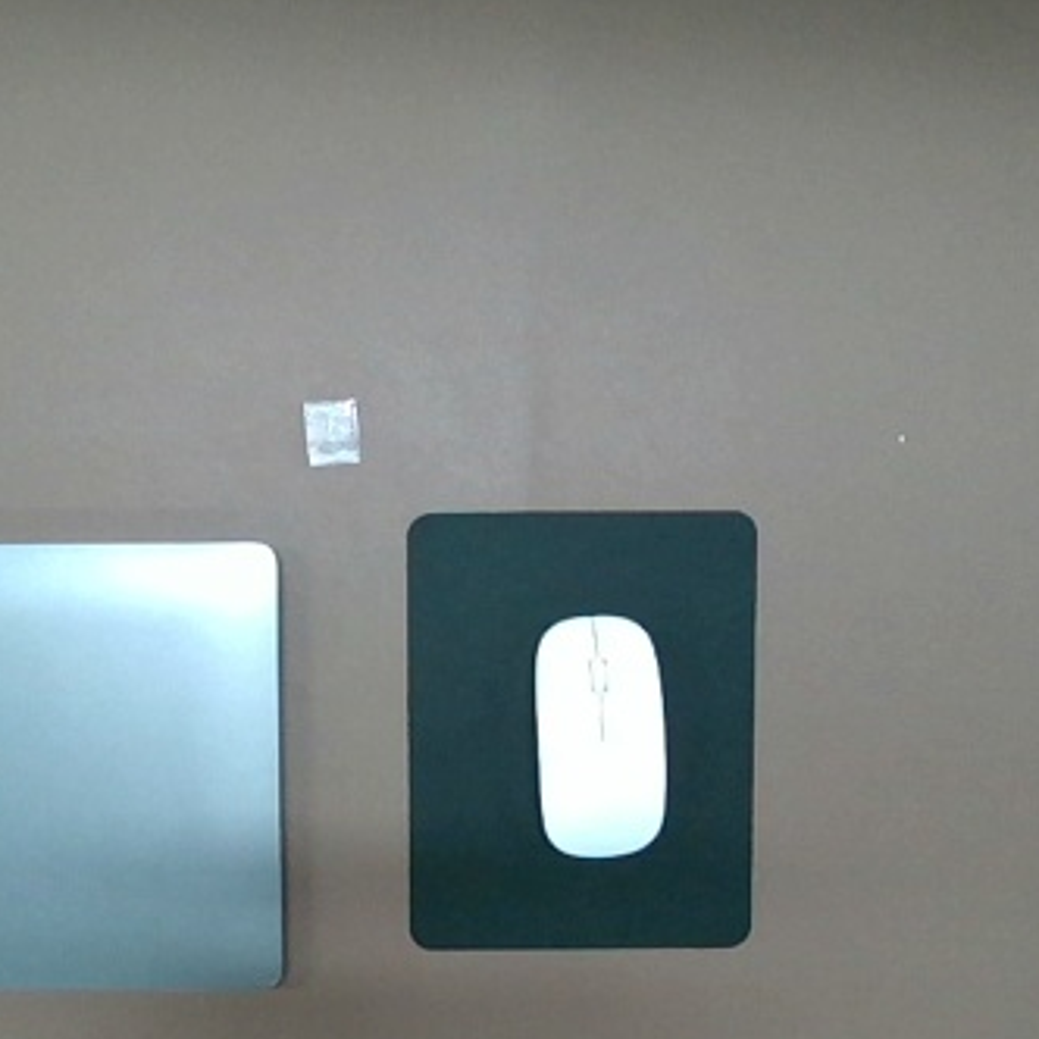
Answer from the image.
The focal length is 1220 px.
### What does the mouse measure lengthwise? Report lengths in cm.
Roughly 11.2 centimetres

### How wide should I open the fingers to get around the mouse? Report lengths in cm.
Roughly 5.9 centimetres

